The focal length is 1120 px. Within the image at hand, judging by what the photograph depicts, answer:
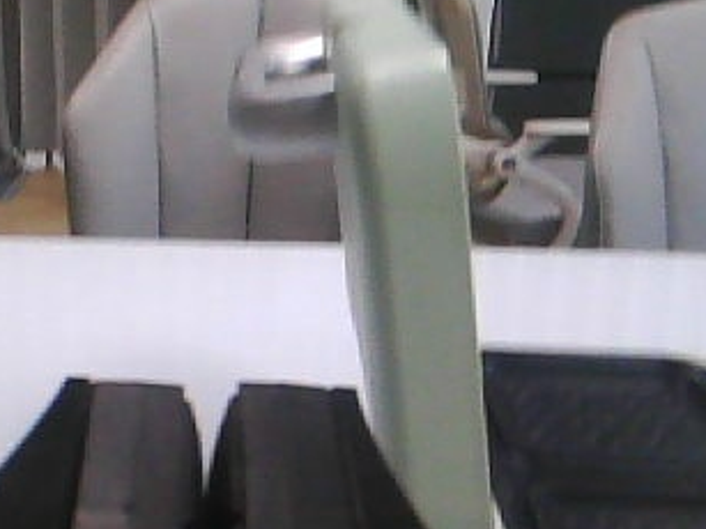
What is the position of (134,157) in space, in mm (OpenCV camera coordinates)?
(-280, -137, 1423)

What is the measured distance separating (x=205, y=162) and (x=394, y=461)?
1.162m

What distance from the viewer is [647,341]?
0.795 m

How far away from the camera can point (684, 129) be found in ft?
4.622

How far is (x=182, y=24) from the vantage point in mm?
1450

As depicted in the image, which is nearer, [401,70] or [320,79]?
[401,70]

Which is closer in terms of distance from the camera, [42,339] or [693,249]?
[42,339]

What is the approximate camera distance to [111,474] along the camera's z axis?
0.316ft

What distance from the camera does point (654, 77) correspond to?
1.394 metres

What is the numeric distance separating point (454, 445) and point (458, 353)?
0.096ft

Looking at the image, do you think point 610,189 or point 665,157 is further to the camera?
point 665,157

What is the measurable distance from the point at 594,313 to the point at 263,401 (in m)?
0.749

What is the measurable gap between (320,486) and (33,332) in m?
0.677

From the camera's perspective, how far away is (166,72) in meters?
1.443

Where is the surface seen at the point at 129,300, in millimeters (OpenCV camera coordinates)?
(-161, 26, 807)

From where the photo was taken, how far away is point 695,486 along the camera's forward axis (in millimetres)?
494

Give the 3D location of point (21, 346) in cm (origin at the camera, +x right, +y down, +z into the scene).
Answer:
(-21.5, 5.4, 71.8)

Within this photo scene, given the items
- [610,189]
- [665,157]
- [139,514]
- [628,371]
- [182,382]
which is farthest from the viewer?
[665,157]

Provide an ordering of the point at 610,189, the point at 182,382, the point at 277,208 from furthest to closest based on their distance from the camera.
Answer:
the point at 277,208 → the point at 610,189 → the point at 182,382

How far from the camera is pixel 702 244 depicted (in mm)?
1432

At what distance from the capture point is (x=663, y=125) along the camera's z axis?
4.584ft

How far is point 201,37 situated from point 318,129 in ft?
3.732

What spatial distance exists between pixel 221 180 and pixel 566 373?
3.116 feet
